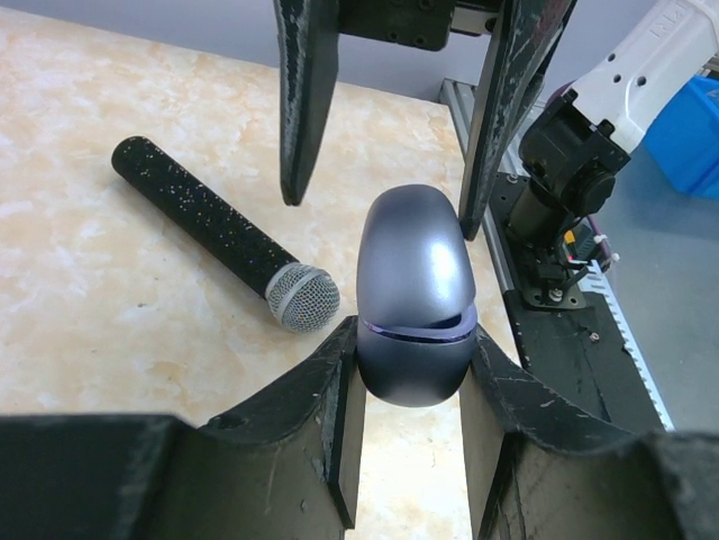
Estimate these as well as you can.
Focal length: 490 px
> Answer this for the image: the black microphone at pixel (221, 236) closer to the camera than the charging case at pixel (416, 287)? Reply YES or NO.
NO
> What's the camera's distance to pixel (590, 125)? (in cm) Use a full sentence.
Measured from the camera, pixel (590, 125) is 39.5cm away.
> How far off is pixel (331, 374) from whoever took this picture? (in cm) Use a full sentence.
From the lens, pixel (331, 374) is about 9.8cm away.
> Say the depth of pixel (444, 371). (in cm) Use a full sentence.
The depth of pixel (444, 371) is 10.8cm.
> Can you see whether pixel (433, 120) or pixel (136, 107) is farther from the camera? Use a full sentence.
Between pixel (433, 120) and pixel (136, 107), the more distant from the lens is pixel (433, 120).
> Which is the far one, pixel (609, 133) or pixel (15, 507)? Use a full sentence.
For pixel (609, 133) versus pixel (15, 507), the deeper object is pixel (609, 133).
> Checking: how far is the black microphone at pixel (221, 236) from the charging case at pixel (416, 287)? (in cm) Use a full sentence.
From the black microphone at pixel (221, 236) to the charging case at pixel (416, 287) it is 30.2cm.
